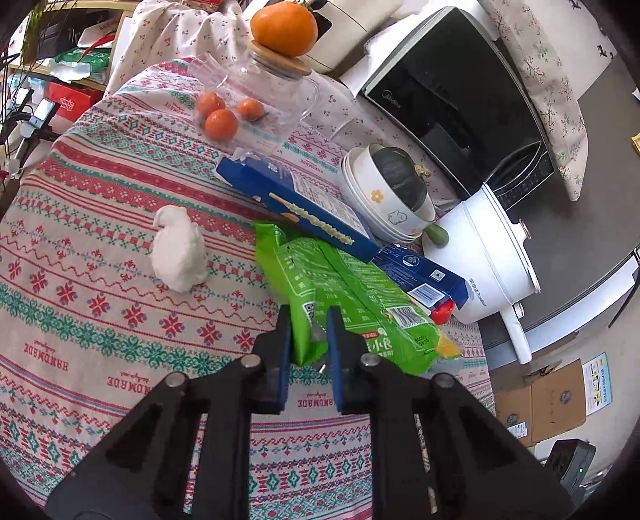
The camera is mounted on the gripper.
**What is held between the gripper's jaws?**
Nothing; the jaws look open and empty.

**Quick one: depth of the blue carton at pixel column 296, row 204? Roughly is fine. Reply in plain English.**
It's about 0.21 meters away.

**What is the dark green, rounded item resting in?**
It is resting in a white bowl at the top of a stack.

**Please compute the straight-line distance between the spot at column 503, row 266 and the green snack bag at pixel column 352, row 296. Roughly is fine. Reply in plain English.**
Looks like 0.29 meters.

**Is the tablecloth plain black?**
No, it's white with red and green patterns.

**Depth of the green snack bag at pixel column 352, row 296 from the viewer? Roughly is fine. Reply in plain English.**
Around 0.16 meters.

